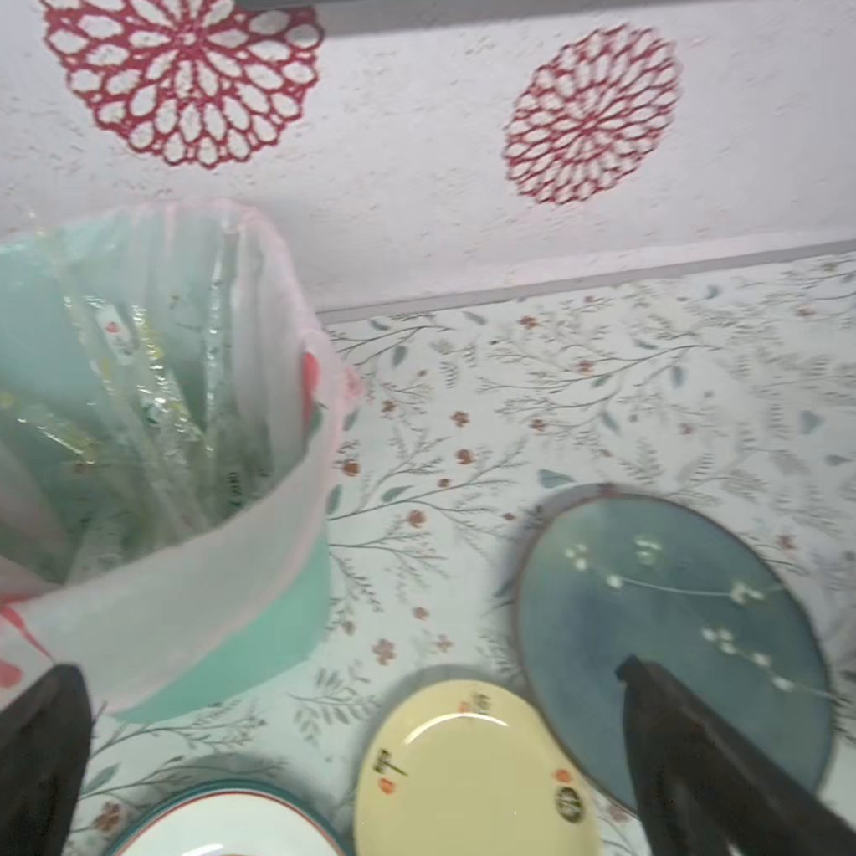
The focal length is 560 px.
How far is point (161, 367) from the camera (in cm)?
36.6
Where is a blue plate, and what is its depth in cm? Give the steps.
Location: (640, 578)
Edge pixels: (521, 659), (811, 626)
Size in pixels = √((811 − 521)² + (659 − 626)²) = 292 px
True size ≈ 21.5 cm
Distance = focal length × true size / size in pixels = 560 × 21.5 / 292 = 41.2 cm
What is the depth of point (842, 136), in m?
0.589
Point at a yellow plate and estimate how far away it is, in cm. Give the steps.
Location: (473, 802)
Edge pixels: (359, 780), (583, 780)
Size in pixels = 583 − 359 = 224 px
True size ≈ 14.5 cm
Distance = focal length × true size / size in pixels = 560 × 14.5 / 224 = 36.2 cm
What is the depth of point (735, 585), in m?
0.423
